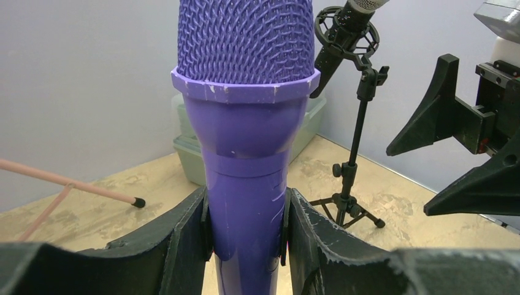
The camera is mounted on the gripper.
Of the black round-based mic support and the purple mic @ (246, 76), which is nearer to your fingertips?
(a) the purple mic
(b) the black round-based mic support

(a) the purple mic

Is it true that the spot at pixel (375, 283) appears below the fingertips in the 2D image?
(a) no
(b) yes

(b) yes

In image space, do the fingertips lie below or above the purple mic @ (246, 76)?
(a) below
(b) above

(a) below

